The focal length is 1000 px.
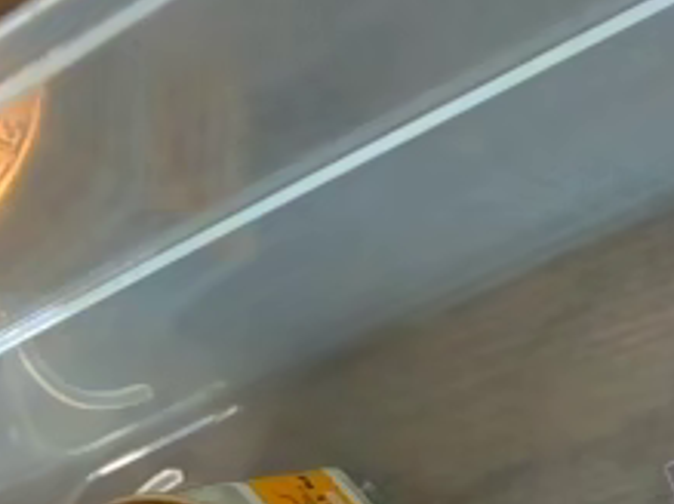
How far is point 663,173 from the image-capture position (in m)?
0.14

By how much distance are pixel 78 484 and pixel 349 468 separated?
5.1 cm

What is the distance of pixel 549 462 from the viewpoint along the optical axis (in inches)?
5.65

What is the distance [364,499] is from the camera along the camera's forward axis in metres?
0.15

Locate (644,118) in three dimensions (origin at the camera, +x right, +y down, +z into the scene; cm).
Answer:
(4.4, -1.9, 14.5)

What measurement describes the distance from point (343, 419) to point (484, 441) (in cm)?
2.3

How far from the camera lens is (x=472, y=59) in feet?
0.50

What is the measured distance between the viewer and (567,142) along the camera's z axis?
14.8 centimetres

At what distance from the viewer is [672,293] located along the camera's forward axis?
140 millimetres

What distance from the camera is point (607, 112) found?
146mm

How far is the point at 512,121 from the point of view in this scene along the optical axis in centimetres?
15.1

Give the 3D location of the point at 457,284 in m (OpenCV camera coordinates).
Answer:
(0.018, 0.005, 0.152)

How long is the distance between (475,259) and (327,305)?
0.03 m

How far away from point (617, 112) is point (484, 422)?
0.161ft

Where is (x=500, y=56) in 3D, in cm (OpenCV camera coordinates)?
(2.4, -2.9, 15.1)

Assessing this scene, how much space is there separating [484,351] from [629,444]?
0.081ft

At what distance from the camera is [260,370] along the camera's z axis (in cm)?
16.5
